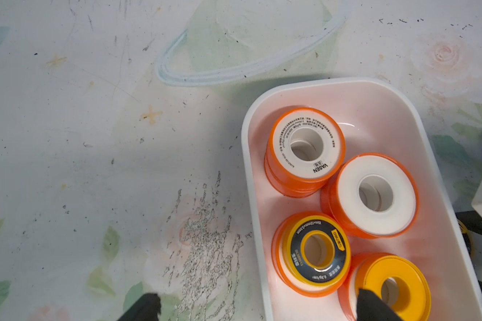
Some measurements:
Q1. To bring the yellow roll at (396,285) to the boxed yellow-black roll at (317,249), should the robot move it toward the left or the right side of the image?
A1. left

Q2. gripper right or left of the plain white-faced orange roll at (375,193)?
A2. left

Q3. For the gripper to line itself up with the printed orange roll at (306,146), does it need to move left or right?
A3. right

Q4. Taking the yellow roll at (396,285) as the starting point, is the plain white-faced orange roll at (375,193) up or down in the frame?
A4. up

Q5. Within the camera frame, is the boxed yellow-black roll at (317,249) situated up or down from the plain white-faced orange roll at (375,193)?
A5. down

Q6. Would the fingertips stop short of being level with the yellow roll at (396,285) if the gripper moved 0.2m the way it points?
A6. Nope.

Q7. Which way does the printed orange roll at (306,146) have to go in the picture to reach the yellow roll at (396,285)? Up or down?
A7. down

